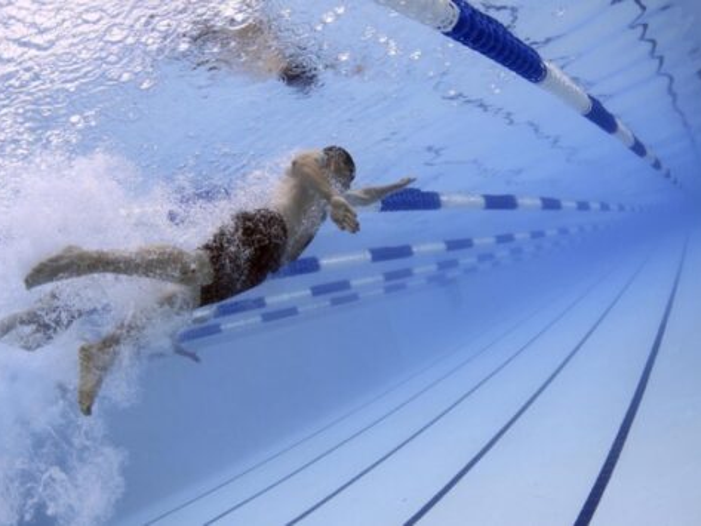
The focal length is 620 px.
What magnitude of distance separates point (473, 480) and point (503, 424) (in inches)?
39.0

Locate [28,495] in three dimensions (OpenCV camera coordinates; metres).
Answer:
(-3.17, 2.29, 6.08)

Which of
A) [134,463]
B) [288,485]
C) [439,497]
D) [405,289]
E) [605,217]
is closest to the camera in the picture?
[439,497]

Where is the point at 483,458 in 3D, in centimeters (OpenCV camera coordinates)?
(89, 130, 410)

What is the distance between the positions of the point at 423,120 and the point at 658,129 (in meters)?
6.37

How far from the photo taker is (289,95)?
5.02 meters

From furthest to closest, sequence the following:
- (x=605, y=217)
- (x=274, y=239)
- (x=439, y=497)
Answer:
(x=605, y=217) → (x=439, y=497) → (x=274, y=239)

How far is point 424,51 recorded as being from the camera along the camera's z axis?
5046mm

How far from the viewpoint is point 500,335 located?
33.6 feet

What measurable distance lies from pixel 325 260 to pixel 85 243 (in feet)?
8.93

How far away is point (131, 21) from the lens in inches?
149

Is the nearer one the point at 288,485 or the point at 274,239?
the point at 274,239

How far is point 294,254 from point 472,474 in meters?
1.80

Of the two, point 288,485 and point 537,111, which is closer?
point 288,485

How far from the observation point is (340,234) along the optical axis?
25.3 feet

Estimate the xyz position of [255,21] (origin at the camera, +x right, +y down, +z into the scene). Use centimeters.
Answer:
(-63, -161, 413)

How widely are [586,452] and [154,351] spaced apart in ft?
17.1

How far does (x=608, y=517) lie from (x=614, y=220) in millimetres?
22095

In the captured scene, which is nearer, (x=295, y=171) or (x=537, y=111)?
(x=295, y=171)

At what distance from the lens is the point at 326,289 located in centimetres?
906

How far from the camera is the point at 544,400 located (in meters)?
4.85

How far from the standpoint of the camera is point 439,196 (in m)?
6.33

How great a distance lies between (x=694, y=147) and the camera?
13.9 metres
